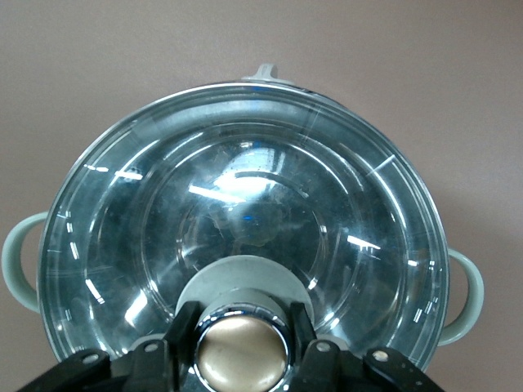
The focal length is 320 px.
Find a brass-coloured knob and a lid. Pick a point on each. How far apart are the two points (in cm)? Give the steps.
Brass-coloured knob: at (242, 353), depth: about 12.9 cm
Lid: at (245, 187), depth: about 19.0 cm
Difference in the image plane: about 7.0 cm
Depth difference = 19.0 - 12.9 = 6.1 cm
Straight-line distance = sqrt(difference in the image plane^2 + depth difference^2) = sqrt(7.0^2 + 6.1^2) = 9.3 cm
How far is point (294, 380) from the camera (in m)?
0.09
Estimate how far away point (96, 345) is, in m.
0.18
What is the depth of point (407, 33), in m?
0.29
